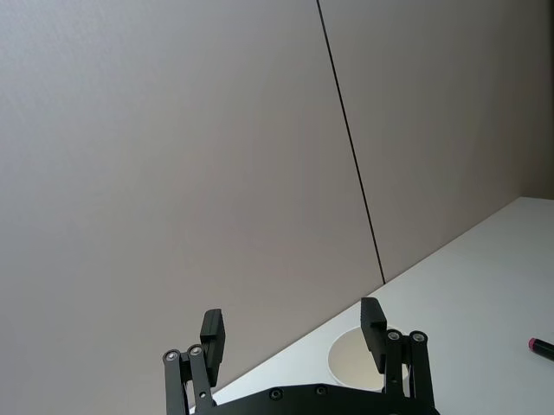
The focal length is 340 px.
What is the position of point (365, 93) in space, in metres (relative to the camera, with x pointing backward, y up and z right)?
(-0.583, 0.198, 0.154)

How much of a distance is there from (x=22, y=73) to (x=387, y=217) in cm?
59.5

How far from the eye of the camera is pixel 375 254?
2.163 ft

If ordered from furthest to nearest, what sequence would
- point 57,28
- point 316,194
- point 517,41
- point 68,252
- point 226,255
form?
1. point 517,41
2. point 316,194
3. point 226,255
4. point 68,252
5. point 57,28

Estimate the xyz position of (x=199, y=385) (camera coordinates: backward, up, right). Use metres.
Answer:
(-0.140, -0.073, -0.032)

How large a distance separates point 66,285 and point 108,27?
0.322 meters

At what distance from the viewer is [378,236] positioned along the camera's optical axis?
656 millimetres

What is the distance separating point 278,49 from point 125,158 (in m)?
0.268

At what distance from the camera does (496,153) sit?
764 mm

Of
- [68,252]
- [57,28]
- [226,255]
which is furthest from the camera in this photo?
[226,255]

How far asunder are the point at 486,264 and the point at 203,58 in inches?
23.33

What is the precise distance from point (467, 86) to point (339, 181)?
0.358 m

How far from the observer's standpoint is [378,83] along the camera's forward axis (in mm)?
590

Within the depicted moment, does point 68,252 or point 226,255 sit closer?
point 68,252

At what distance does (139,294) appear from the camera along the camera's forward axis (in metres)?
0.472

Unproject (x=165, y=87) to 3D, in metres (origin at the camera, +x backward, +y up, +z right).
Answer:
(-0.441, 0.158, -0.144)

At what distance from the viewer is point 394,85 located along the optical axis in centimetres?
60.6

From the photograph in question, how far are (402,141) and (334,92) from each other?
17.7 centimetres

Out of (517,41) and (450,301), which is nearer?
(450,301)

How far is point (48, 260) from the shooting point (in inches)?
16.27

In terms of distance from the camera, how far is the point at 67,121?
0.399 meters

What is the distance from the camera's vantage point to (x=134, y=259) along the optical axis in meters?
0.461

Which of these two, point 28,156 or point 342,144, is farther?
point 342,144
